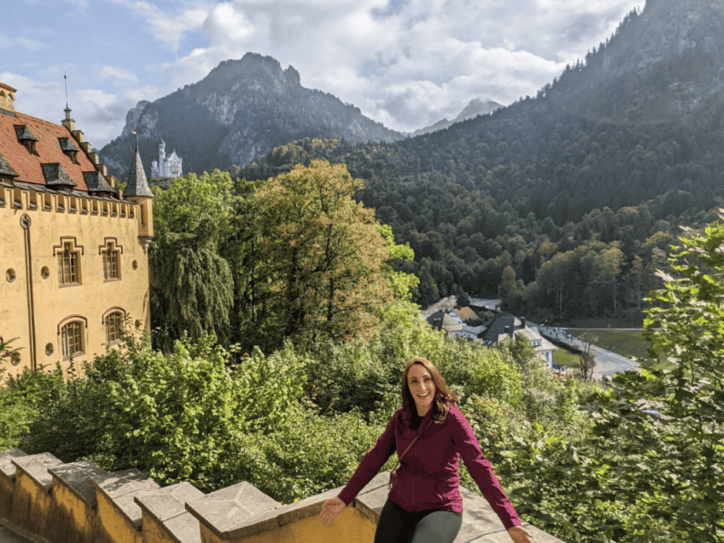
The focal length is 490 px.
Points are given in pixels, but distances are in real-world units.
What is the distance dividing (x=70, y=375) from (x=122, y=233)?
6.91m

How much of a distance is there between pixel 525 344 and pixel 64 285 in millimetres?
40699

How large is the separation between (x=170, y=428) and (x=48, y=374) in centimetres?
778

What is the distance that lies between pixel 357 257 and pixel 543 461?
1829 centimetres

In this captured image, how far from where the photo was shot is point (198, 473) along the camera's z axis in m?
6.96

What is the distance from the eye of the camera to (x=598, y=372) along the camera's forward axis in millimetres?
73338

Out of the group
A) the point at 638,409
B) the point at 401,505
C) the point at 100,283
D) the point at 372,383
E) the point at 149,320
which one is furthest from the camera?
the point at 149,320

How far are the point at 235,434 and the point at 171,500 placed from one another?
1927 millimetres

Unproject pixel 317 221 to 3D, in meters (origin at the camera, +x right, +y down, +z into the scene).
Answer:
(-2.05, -2.23, 21.80)

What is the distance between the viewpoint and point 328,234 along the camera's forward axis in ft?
73.0

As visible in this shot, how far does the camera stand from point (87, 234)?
17.8 meters

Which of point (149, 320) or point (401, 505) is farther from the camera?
point (149, 320)

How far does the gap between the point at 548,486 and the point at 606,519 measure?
585 millimetres

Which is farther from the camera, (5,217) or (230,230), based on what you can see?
(230,230)

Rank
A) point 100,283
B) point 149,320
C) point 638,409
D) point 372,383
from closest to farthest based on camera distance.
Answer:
point 638,409 → point 372,383 → point 100,283 → point 149,320

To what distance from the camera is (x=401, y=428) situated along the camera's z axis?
3.08 metres

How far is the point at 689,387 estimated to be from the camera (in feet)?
12.9

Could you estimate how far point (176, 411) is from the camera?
7377mm

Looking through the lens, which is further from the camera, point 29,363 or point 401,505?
point 29,363

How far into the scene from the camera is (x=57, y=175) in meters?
17.5

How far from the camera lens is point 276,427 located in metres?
8.04

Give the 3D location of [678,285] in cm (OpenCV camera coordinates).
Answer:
(258, 11, 420)

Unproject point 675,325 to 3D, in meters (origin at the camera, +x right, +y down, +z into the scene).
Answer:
(2.36, 0.41, 3.89)
